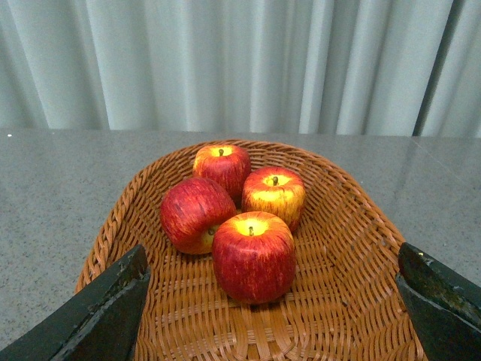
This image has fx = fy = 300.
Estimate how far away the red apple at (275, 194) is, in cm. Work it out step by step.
Real size ≈ 6.2 cm
Edge pixels: (245, 182), (303, 205)
Size in the image = sqrt((303 - 245)^2 + (205 - 182)^2) = 62 px
Depth = focal length * real size / size in the image = 300 * 6.2 / 62 = 30.0 cm
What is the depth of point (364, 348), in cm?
21.0
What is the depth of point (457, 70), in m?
0.571
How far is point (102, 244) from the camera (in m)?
0.229
